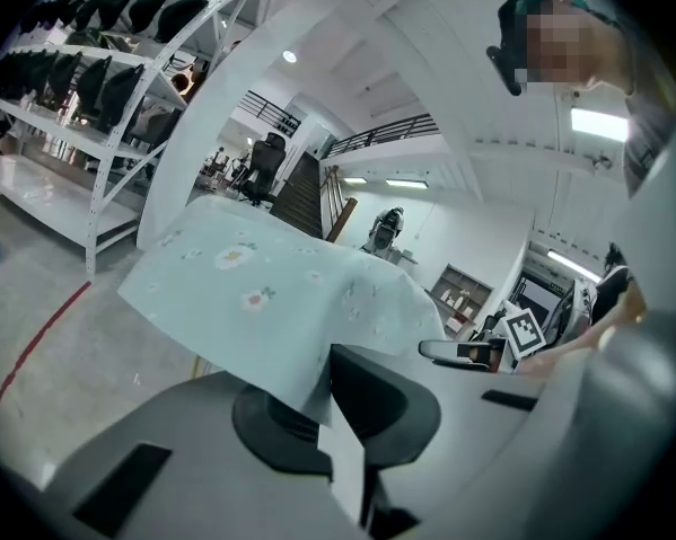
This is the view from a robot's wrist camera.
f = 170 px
please estimate depth for pixel (439, 155)
Reply in plain English.
Answer:
I'd estimate 2.25 m.
Could you work out the distance between pixel (242, 117) and pixel (332, 109)? Reply in plain English.
Answer:
That's roughly 3.55 m.
Check whether the distance from the camera to pixel (458, 315) is below 4 m.
Answer:
Yes
Distance of pixel (332, 109) from the lens? Reply in plain English.
Answer:
About 5.37 m.
For this image, determine the depth of pixel (242, 117). Reply in plain English.
Answer:
The camera is 4.27 m from pixel (242, 117).
